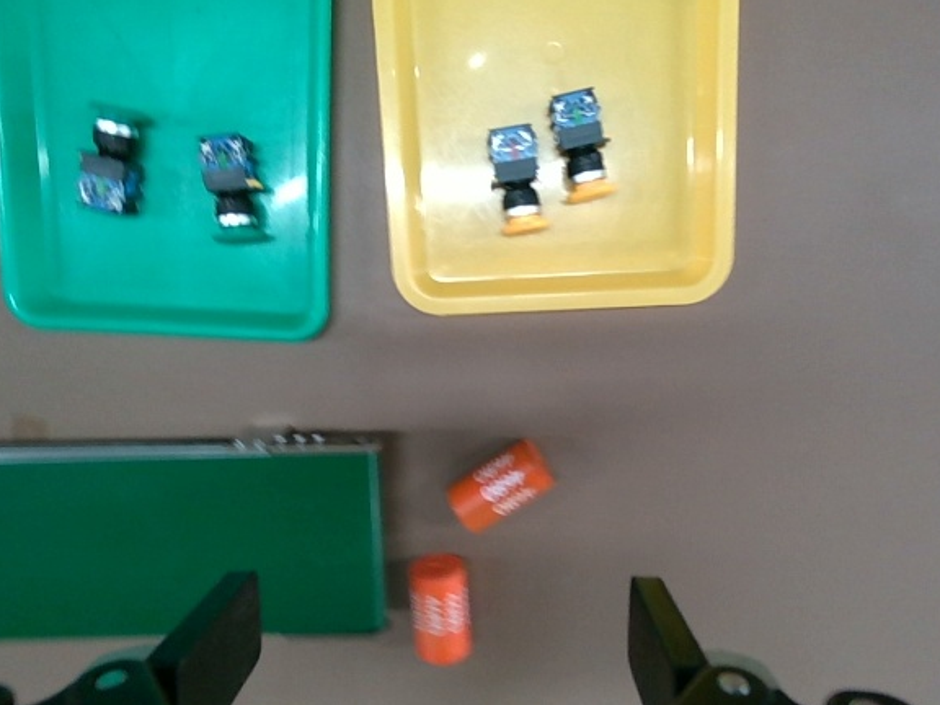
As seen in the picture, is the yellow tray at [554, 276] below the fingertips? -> no
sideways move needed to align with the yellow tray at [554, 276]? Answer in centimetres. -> right: 6.5cm
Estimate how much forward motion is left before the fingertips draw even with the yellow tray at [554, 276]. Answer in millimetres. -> 366mm
